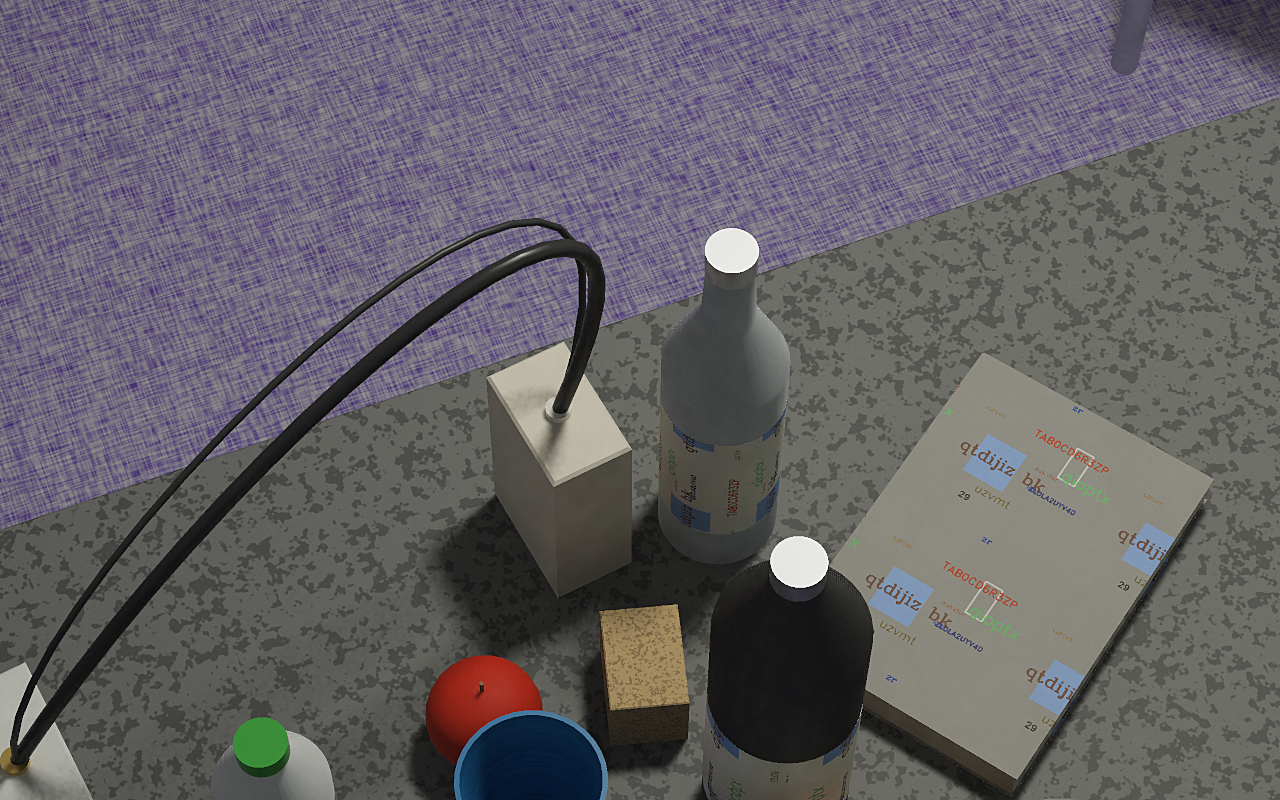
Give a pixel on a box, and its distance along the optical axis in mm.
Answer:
(644, 675), 1797 mm

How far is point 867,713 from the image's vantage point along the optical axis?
72.54 inches

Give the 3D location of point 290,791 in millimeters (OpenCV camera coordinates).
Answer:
(-192, 216, 1645)

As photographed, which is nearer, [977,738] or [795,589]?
[795,589]

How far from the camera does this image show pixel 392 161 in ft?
9.976

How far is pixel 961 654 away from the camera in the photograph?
1832 mm

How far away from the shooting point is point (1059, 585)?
1857mm

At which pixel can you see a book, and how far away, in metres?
(1009,567), 1.863 metres

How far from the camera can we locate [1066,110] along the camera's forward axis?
3.078 metres

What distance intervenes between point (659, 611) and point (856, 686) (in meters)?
0.234

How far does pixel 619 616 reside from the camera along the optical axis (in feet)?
5.961

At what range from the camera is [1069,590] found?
6.087ft

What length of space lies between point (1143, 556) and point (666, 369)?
1.125 feet

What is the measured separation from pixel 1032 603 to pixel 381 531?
414mm

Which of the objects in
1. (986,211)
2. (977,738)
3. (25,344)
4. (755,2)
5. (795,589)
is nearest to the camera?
(795,589)

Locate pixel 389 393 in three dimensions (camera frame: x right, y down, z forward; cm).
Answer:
(-24.3, -0.6, 289.9)

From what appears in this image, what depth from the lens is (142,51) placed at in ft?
10.206

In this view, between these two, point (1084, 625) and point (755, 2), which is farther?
point (755, 2)

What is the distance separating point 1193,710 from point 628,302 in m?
1.200
